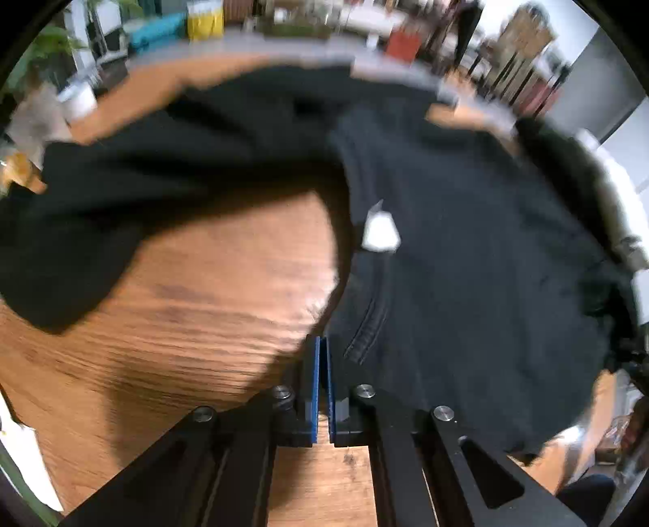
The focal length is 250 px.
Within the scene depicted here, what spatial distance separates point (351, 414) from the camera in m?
0.070

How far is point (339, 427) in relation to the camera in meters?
0.065

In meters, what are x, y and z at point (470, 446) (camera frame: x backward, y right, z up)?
(-0.048, 0.042, -0.048)

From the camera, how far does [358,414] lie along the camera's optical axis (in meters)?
0.070

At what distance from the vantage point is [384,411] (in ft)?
0.222

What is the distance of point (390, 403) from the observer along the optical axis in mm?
72

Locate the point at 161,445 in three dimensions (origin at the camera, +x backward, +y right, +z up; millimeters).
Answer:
(-46, -45, -47)

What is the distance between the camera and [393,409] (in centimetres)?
6.9

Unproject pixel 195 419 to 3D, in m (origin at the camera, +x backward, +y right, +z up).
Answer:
(-0.060, -0.039, -0.044)

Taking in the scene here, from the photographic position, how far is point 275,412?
69 millimetres

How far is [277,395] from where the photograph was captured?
0.076 m

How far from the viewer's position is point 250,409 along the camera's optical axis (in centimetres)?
6.9
